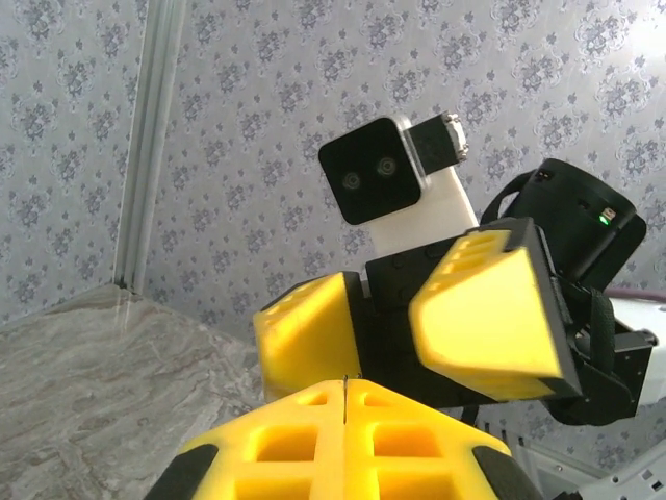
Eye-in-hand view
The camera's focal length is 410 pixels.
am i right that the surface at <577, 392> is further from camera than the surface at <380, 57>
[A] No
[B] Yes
A
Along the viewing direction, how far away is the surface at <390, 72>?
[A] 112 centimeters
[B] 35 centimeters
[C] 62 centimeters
C
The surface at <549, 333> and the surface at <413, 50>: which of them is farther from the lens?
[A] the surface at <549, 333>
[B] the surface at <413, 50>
B
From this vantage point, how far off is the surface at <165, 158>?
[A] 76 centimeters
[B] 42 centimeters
A
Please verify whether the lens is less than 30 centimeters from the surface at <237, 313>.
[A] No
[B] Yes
A
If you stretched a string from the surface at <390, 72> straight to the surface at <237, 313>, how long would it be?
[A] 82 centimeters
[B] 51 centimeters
B
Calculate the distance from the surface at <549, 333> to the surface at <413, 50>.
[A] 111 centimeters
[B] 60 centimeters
B
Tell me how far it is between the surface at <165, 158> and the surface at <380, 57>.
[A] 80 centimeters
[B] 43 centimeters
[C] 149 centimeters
B
